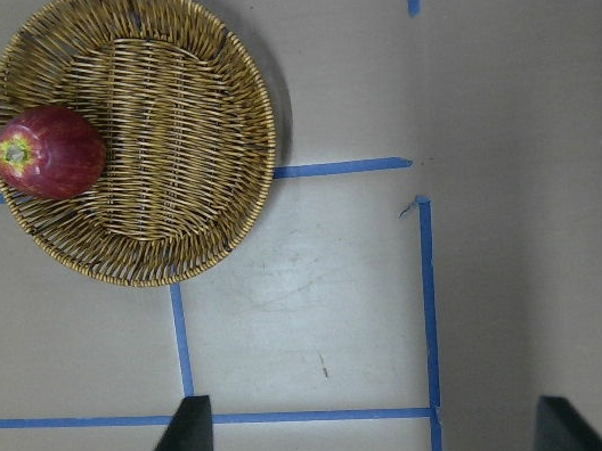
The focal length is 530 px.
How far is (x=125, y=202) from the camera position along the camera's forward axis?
0.490 metres

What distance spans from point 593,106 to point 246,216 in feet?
0.982

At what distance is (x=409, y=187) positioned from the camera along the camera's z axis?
460 millimetres

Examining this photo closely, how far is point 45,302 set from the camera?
52.8cm

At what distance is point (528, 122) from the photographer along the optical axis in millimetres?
437

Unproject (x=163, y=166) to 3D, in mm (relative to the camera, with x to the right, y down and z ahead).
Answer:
(-122, -52, 481)

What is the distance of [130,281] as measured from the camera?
18.41 inches

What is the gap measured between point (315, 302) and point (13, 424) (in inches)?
13.60

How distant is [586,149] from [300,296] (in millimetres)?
276

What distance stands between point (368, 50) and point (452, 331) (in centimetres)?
25.7

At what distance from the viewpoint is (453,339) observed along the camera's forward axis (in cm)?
47.6

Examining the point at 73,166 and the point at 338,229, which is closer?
the point at 73,166

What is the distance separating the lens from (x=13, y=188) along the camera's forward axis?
18.54 inches

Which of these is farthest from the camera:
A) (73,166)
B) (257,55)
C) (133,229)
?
(133,229)

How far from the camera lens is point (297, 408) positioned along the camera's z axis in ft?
1.666

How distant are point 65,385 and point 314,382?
252mm

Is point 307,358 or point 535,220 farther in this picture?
point 307,358

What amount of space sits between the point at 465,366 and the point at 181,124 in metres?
0.334

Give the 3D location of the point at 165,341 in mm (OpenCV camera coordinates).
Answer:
(-130, 111, 517)

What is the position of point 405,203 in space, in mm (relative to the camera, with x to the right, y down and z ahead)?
(91, -19, 463)

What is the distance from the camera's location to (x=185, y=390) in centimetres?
52.2

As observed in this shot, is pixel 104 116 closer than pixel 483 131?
No

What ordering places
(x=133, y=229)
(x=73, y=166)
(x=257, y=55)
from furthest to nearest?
(x=133, y=229) → (x=257, y=55) → (x=73, y=166)
